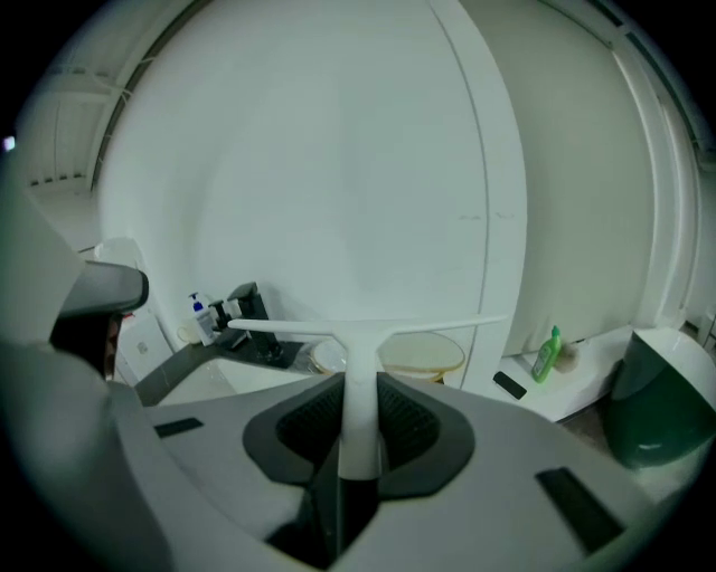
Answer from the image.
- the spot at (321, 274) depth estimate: 35.1 centimetres
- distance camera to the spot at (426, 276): 31.4 centimetres
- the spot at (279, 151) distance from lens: 26.8 centimetres
